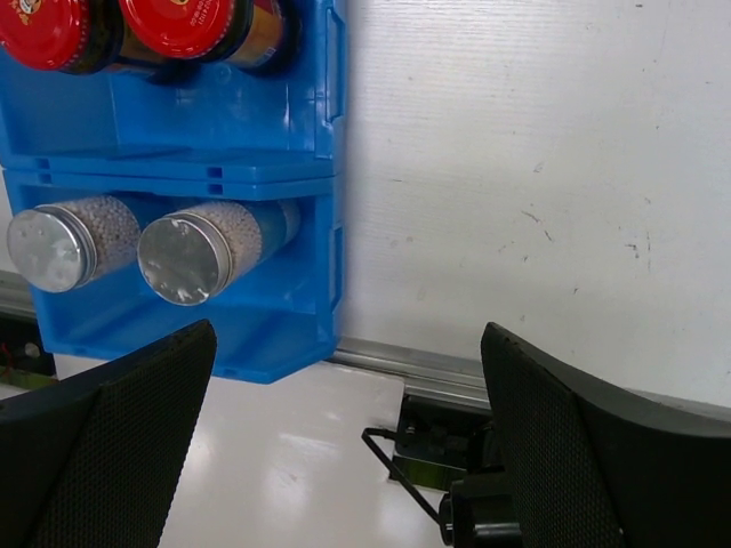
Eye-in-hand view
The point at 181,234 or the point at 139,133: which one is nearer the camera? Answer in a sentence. Between the point at 181,234 and the point at 139,133, the lens is nearest to the point at 181,234.
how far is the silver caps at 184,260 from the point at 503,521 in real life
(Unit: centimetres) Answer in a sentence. Taking depth into account, the point at 503,521 and the silver caps at 184,260 are 27 cm apart.
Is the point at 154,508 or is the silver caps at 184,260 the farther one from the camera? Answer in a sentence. Of the point at 154,508 and the silver caps at 184,260, the more remote from the camera is the silver caps at 184,260.
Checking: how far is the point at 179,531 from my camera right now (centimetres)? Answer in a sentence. The camera is separated from the point at 179,531 by 58 cm.
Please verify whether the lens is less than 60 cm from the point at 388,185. Yes.
